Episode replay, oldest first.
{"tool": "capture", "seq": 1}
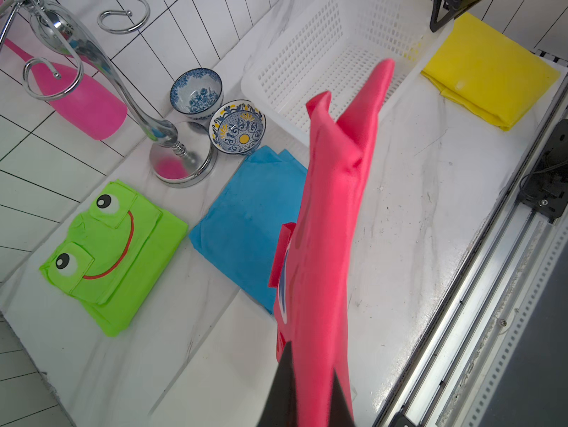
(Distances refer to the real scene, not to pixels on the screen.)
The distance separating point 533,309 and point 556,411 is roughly 5.3 inches.
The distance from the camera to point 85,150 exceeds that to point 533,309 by 6.0 inches.
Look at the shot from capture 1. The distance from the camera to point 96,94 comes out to 15.6 inches.
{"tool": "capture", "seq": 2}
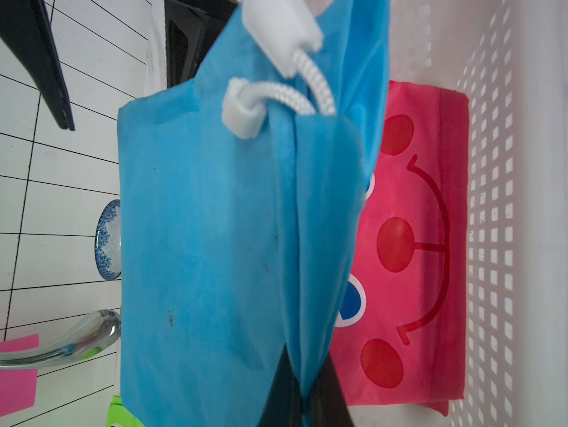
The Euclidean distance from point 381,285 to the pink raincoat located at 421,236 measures 1.7 inches.
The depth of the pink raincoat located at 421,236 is 6.6 inches.
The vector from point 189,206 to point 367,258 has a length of 4.9 inches.
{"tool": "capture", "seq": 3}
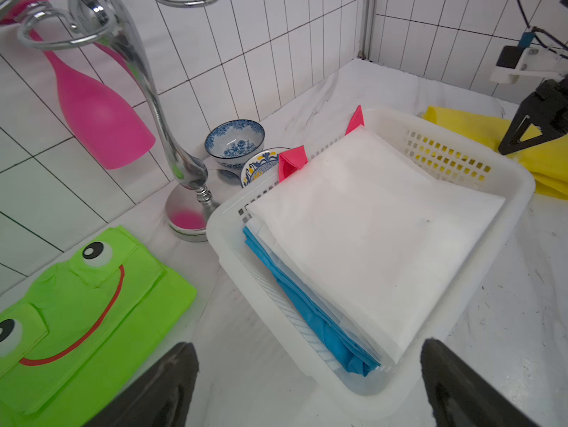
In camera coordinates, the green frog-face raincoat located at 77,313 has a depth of 13.2 inches.
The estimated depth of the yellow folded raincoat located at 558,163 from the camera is 14.6 inches.
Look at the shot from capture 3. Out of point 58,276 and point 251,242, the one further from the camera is point 58,276.
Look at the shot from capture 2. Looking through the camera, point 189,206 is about 5.2 inches away.
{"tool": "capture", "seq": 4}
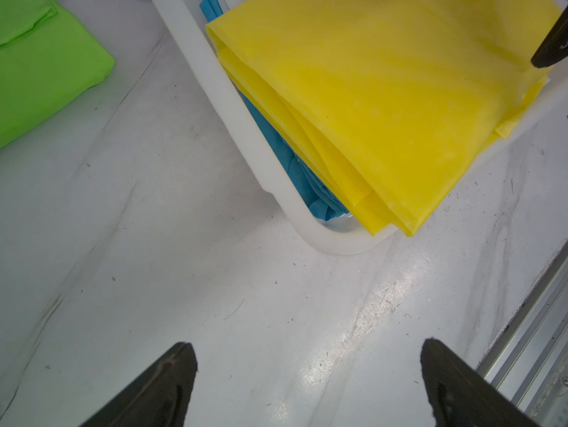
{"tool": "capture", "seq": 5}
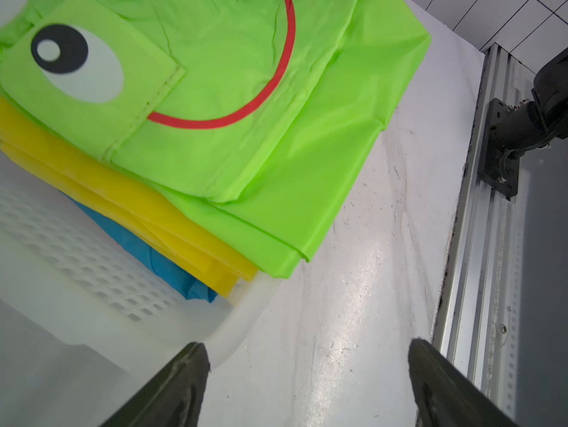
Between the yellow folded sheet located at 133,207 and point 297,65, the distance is 5.7 inches.
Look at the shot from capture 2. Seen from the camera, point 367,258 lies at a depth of 6.8 inches.
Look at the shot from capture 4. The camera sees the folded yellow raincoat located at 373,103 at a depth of 5.9 inches.
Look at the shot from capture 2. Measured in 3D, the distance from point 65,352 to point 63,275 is 7.3 inches.
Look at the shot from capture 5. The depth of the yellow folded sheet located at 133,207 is 6.4 inches.
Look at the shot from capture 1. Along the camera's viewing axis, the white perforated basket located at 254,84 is 18.7 inches out.
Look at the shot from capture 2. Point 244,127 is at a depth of 3.4 inches.
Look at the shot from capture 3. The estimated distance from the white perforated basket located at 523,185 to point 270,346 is 14.3 inches.
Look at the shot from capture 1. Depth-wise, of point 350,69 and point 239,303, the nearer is point 239,303.
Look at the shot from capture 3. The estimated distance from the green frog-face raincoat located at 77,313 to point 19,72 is 11.4 inches.
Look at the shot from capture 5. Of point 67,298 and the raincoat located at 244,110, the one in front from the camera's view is point 67,298.
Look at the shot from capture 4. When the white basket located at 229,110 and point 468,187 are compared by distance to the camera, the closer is the white basket located at 229,110.
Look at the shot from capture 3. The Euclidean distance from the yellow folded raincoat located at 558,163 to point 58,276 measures 31.8 inches.
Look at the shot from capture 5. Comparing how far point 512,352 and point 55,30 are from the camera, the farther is point 512,352.
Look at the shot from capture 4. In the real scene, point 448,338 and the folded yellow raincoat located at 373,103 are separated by 10.0 inches, point to point.
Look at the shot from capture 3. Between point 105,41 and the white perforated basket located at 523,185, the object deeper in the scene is the white perforated basket located at 523,185.
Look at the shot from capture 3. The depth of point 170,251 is 15.9 inches.
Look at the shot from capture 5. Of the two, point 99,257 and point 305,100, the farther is point 99,257.
